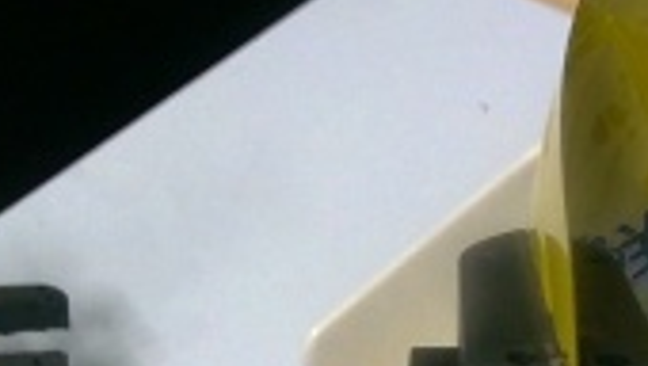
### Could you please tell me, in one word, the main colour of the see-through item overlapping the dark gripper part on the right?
Yellow

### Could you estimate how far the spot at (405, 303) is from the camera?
About 27.0 centimeters.

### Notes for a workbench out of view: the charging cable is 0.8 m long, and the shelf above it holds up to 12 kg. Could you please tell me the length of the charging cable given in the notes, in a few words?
0.8 m long

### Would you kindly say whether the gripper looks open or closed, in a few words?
It looks open

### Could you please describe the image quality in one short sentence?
The image is blurry and low in detail.

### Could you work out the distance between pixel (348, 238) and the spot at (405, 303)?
About 14.0 centimeters.

